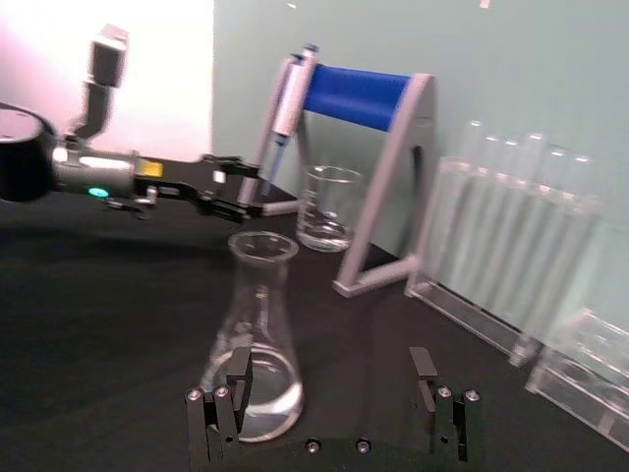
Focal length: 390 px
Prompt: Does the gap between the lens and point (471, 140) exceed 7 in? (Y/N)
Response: Y

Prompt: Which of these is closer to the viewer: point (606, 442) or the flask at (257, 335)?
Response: the flask at (257, 335)

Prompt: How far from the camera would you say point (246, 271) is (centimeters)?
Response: ~25.7 cm

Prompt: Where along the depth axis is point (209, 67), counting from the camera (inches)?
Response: ~42.0 in

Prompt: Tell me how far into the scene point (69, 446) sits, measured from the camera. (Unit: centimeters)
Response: ~26.6 cm

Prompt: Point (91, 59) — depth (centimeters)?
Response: ~32.9 cm

